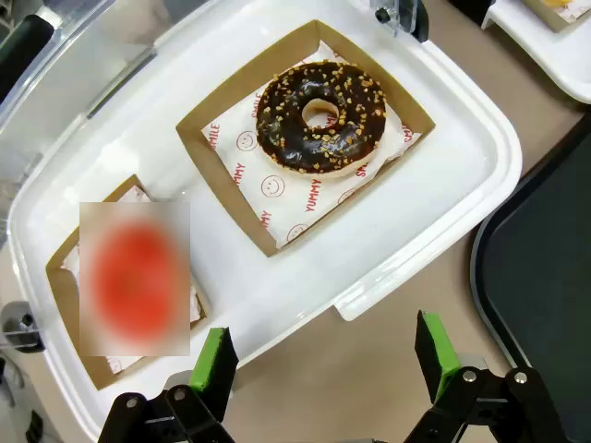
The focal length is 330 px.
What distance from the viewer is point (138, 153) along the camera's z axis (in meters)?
0.29

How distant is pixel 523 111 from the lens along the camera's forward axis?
21.9 centimetres

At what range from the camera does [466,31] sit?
9.26 inches

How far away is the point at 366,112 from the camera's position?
0.21 metres

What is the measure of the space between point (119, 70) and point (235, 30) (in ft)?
0.39

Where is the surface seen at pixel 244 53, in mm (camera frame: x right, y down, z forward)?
(-47, -157, 274)

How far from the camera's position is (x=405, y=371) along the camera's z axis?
216mm

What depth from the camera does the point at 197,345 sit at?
9.60 inches

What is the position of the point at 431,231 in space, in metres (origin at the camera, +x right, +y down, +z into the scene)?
(0.089, 0.003, 0.208)

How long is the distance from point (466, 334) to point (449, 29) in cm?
25.5

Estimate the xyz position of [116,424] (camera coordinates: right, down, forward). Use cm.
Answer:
(-5.4, 6.0, 7.8)

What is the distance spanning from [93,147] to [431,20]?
35.5cm

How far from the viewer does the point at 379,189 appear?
232mm

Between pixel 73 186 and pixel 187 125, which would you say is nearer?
pixel 187 125

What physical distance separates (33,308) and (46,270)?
0.06 meters

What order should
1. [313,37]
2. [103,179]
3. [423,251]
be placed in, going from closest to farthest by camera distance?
[423,251] < [313,37] < [103,179]

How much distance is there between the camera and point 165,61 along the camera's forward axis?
11.06 inches

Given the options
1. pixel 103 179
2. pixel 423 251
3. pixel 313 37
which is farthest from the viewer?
pixel 103 179

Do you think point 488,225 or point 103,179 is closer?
point 488,225

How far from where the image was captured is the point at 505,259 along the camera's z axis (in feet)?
0.69

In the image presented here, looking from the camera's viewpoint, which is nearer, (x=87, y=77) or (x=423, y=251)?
(x=423, y=251)

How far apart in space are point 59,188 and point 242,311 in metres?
0.26

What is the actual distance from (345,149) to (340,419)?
0.634 feet
